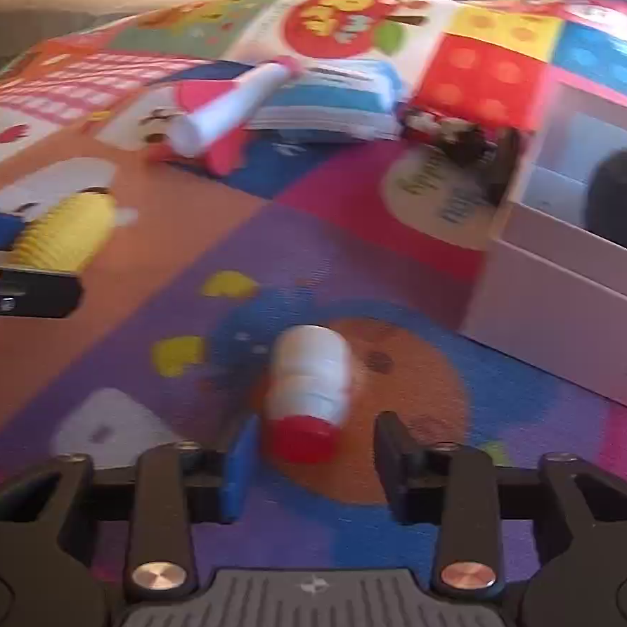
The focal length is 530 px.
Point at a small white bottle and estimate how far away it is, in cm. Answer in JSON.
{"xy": [313, 390], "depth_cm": 16.4}
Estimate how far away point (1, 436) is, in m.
0.166
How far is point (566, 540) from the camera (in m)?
0.063
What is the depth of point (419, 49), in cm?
42.7
